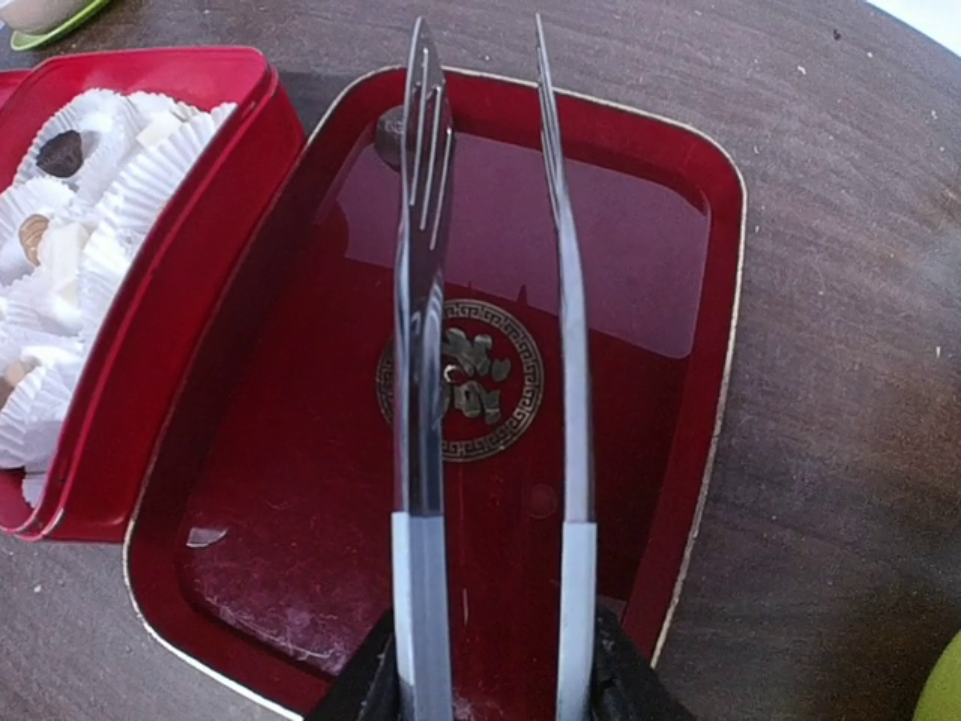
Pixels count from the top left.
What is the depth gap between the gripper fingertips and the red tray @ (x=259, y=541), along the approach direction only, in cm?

It's 5.1 centimeters.

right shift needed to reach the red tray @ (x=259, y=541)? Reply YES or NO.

NO

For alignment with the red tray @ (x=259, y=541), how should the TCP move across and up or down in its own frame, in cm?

Go 7.8 centimeters to the left and 3.0 centimeters down.

